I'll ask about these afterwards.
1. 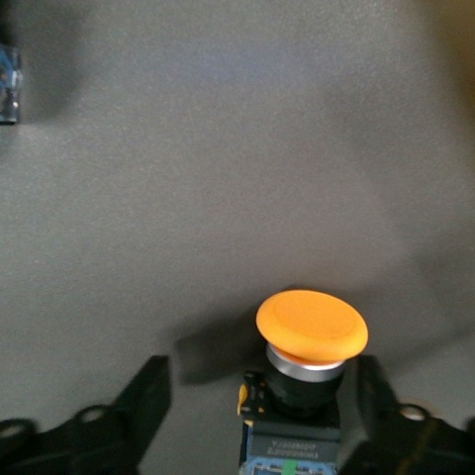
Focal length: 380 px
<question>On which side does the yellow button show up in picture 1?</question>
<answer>right</answer>
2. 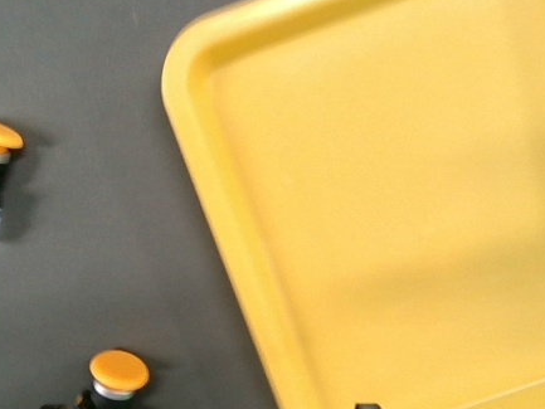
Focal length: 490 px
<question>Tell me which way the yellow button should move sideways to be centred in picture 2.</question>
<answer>right</answer>
